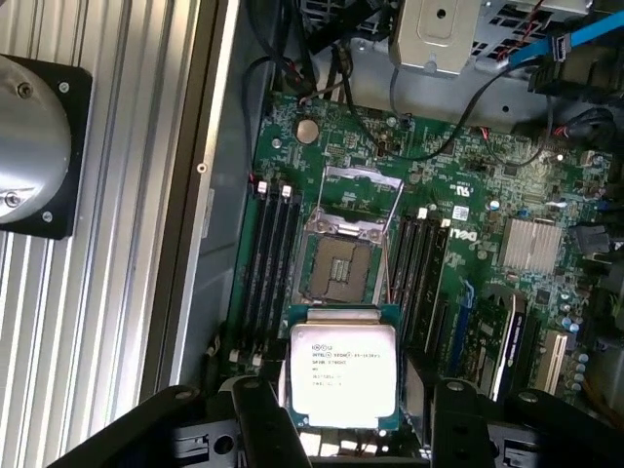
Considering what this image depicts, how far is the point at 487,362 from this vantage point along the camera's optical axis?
28.4 cm

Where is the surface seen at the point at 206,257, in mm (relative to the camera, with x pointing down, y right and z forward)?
(13, -68, 247)

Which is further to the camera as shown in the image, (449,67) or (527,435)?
(449,67)

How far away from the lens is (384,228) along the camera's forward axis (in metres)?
0.321

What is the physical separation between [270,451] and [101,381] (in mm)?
372

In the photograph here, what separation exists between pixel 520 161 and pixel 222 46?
0.270m

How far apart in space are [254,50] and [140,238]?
0.206m

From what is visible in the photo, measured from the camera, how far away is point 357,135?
13.07 inches

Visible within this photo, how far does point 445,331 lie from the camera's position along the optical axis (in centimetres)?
34.1

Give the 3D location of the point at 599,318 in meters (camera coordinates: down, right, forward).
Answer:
(0.065, 0.234, 0.308)

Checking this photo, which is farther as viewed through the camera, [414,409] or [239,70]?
[239,70]

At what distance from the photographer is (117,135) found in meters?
0.358

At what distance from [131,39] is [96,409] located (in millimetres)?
357

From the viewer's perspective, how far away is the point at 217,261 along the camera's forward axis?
0.282 metres

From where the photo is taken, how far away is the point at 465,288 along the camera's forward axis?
33.8 centimetres

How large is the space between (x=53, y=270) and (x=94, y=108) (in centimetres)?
16.0

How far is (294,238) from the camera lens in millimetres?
337

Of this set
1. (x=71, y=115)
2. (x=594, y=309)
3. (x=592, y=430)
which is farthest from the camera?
(x=71, y=115)

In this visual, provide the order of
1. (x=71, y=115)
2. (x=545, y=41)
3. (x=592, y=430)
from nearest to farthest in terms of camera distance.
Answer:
1. (x=592, y=430)
2. (x=545, y=41)
3. (x=71, y=115)

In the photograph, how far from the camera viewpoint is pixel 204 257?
24.4 cm

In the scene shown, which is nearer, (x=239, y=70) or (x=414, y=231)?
(x=239, y=70)

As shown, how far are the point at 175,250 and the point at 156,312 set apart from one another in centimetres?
3.3

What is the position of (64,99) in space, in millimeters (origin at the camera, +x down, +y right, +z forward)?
(-126, -225, 346)
